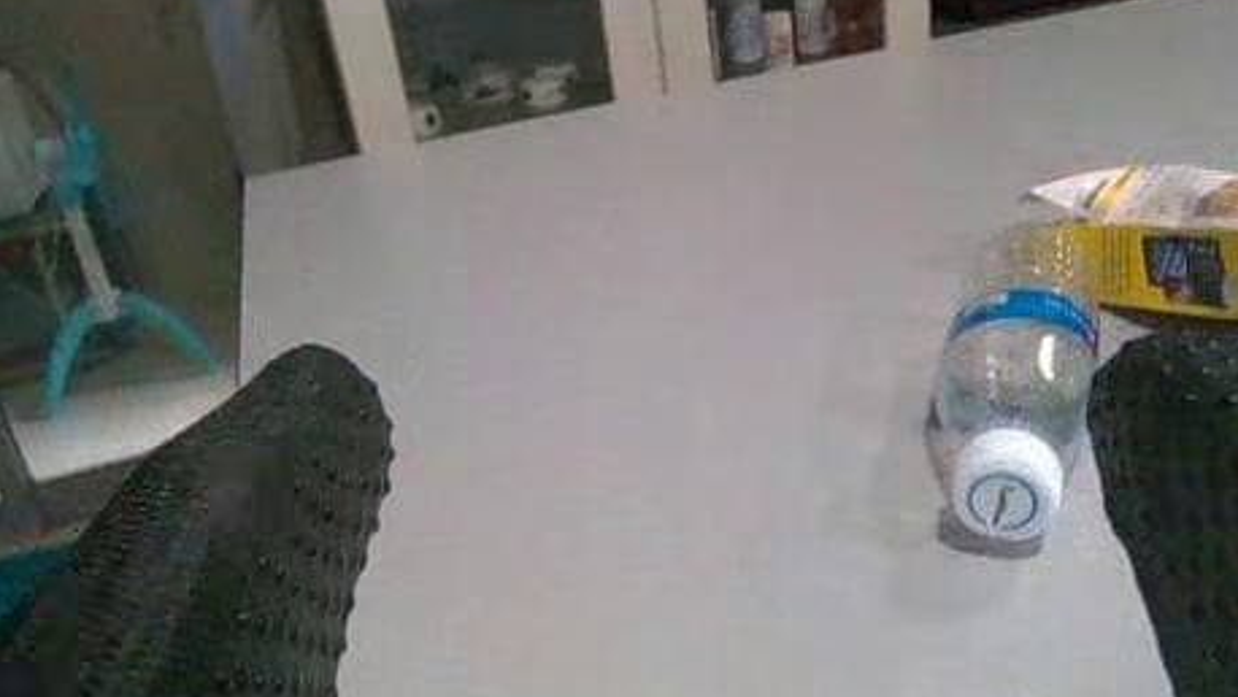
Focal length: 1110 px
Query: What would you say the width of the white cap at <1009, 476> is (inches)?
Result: 1.2 inches
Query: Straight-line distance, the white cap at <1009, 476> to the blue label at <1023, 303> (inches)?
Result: 3.1 inches
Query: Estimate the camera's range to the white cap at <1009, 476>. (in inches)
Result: 11.9 inches
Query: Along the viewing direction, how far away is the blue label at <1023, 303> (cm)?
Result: 35.9 centimeters
